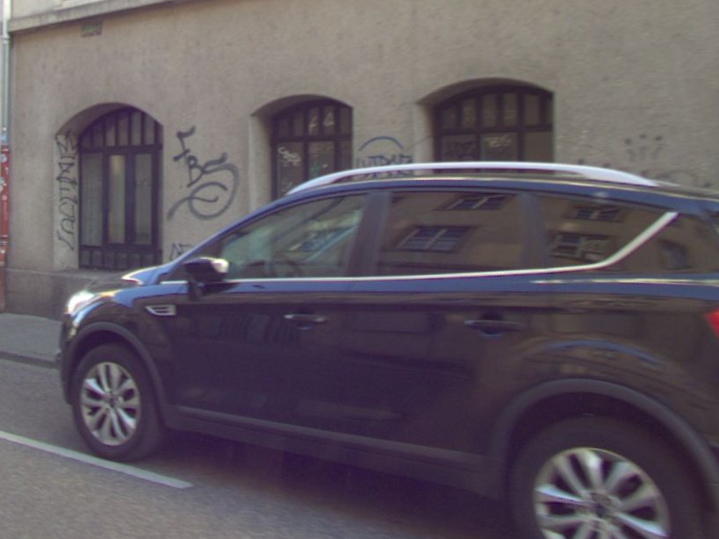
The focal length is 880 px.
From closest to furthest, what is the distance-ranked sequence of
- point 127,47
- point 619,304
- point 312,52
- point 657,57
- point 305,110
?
point 619,304 < point 657,57 < point 312,52 < point 305,110 < point 127,47

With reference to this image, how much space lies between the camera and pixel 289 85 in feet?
26.5

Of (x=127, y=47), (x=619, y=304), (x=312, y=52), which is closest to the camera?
(x=619, y=304)

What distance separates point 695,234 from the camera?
3.82 metres

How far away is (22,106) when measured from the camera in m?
9.90

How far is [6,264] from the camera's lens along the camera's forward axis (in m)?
10.1

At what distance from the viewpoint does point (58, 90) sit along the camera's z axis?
9.59 meters

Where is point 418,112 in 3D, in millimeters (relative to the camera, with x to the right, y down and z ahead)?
(470, -1271, 7504)

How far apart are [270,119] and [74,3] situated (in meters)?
2.91

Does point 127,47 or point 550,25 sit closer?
point 550,25

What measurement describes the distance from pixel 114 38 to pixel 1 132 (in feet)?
6.75

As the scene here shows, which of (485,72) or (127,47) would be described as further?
(127,47)

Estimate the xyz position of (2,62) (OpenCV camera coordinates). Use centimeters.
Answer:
(-431, -242, 992)

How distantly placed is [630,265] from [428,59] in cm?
390

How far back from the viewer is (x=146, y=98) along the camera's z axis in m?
8.91

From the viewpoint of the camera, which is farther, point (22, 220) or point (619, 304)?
point (22, 220)

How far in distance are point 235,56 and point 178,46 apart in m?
0.77

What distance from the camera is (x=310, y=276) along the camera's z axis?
14.3 ft

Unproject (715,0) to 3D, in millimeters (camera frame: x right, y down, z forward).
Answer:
(2319, -1768, 6384)

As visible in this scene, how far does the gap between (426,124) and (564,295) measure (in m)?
3.99

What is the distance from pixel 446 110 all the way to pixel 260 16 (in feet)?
6.40

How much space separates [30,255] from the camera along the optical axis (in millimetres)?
9953

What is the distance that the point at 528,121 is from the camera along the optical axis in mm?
7470
